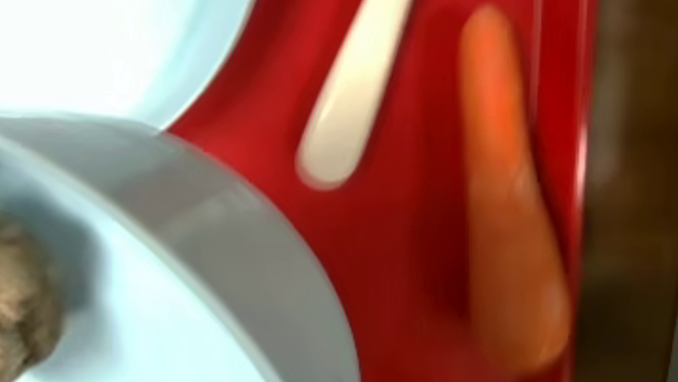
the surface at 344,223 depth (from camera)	24.0 centimetres
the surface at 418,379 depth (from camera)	25.5 centimetres
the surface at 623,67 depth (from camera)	24.2 centimetres
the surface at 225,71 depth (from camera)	22.7 centimetres
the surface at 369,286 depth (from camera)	24.6 centimetres
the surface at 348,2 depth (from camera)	22.6 centimetres
